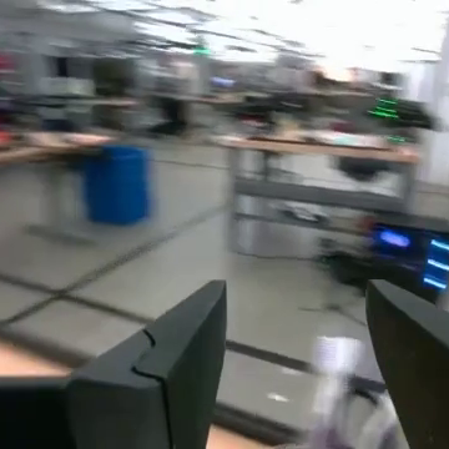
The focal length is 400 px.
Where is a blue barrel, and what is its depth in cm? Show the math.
Pixel: (116, 183)
Edge pixels: (115, 145), (118, 224)
Span in the image = sqrt((118 - 115)^2 + (224 - 145)^2) = 79 px
Physical span: about 67.3 cm
Depth = focal length * physical span / span in the image = 400 * 67.3 / 79 = 340.8 cm
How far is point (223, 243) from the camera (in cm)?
310.7
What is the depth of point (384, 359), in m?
0.09
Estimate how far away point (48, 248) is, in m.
3.00
